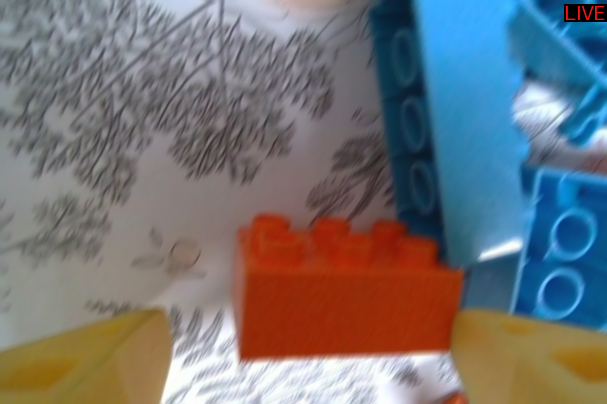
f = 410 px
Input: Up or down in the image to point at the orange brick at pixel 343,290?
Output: up
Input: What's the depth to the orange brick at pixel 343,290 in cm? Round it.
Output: ~9 centimeters
